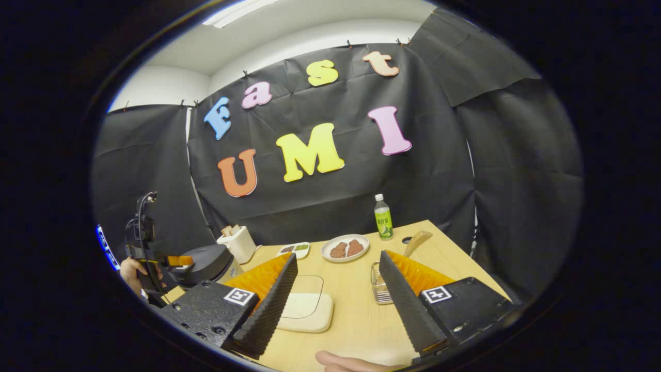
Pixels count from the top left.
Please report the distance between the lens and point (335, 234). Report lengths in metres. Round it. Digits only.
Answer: 0.97
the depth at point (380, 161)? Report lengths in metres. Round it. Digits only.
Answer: 0.85
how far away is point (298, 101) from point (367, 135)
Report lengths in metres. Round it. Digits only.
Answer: 0.51
